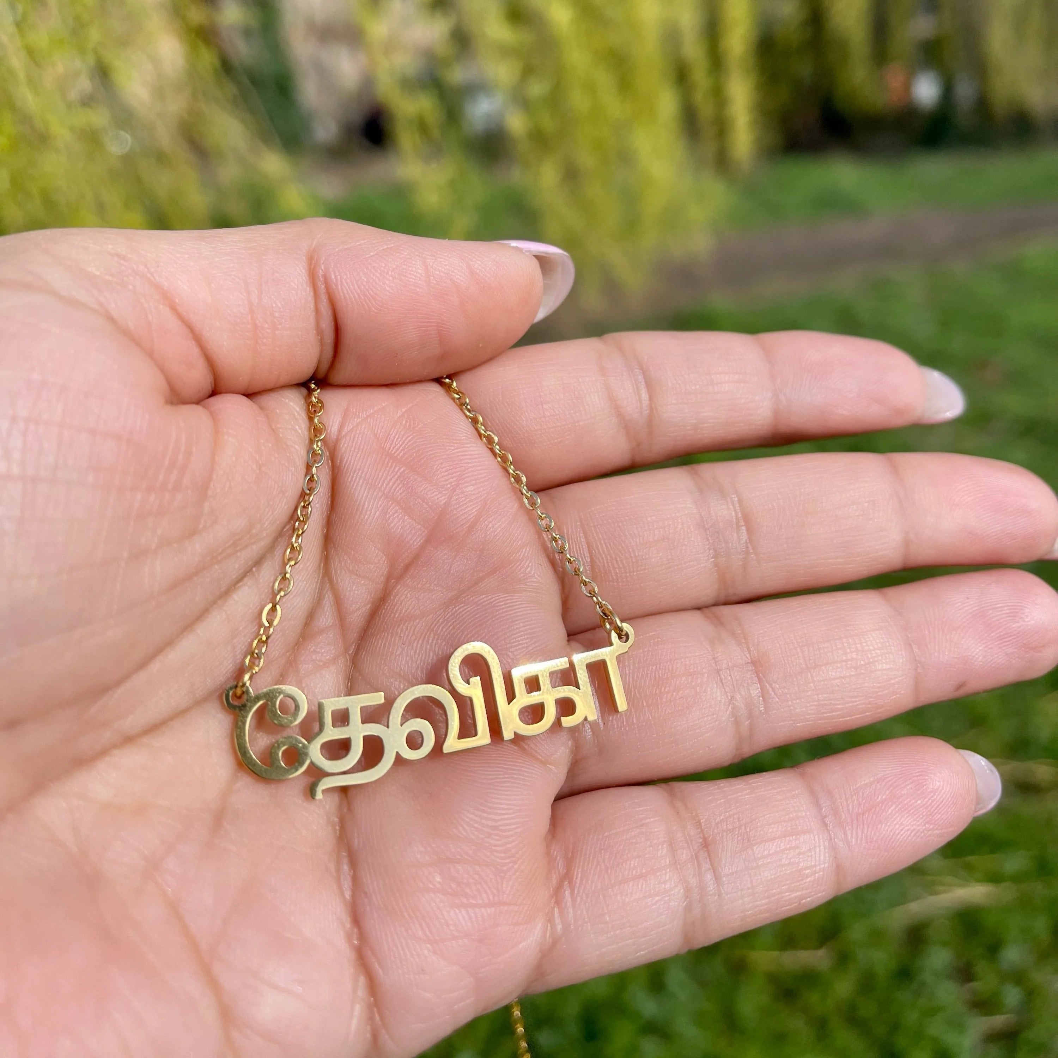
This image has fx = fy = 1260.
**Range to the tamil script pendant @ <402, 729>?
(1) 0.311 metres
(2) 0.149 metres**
2

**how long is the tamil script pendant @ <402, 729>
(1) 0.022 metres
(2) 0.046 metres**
2

